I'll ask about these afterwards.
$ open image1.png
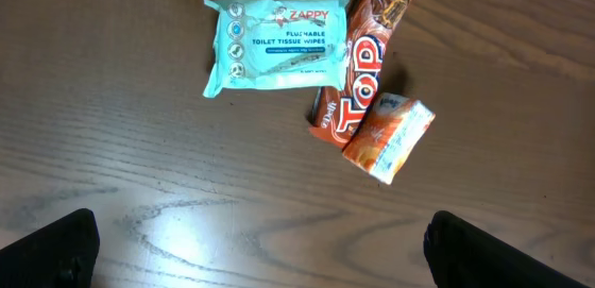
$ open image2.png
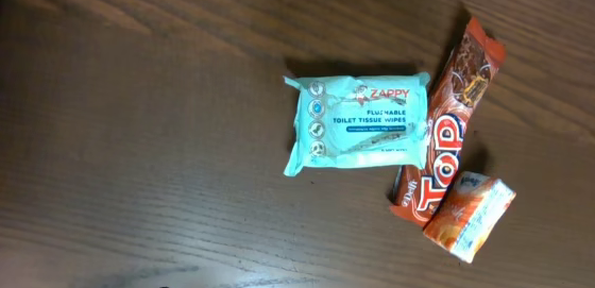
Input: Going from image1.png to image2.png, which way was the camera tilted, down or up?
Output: up
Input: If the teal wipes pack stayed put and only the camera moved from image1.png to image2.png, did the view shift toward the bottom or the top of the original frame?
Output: the top
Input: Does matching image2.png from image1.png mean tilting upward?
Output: yes
